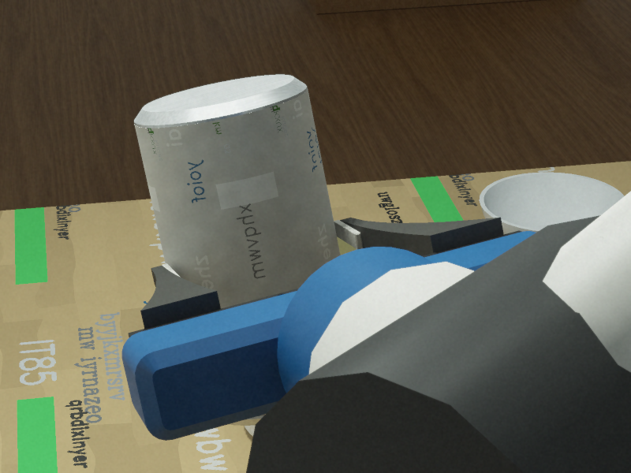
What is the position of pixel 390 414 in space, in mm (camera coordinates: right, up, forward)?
(15, -35, 332)

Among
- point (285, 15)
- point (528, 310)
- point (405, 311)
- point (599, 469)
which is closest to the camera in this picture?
point (599, 469)

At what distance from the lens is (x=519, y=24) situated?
352.4cm

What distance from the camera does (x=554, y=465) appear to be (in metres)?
0.320

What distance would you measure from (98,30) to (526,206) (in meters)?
2.465

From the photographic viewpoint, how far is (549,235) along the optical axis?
40.1 centimetres

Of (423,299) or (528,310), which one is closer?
(528,310)

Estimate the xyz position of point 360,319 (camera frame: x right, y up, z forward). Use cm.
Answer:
(1.1, -2.1, 41.9)

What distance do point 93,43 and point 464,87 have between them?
0.792m

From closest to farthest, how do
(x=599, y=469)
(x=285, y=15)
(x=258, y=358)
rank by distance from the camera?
(x=599, y=469), (x=258, y=358), (x=285, y=15)

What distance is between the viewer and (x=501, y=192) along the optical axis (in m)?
1.159

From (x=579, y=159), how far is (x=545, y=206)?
171.6 cm

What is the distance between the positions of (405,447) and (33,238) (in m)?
0.858

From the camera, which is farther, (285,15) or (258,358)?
(285,15)

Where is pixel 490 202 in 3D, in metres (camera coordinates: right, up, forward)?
(0.120, 0.023, 1.147)

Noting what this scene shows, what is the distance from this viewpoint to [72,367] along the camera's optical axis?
0.999 m

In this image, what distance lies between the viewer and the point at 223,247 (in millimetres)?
607

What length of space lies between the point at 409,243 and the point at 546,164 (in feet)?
7.587

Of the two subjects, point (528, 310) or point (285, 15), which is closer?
point (528, 310)

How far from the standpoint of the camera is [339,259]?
1.571 feet

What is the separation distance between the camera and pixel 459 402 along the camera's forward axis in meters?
0.322

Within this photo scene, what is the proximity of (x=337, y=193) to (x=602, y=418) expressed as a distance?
2.941 feet

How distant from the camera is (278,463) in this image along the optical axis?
14.15 inches
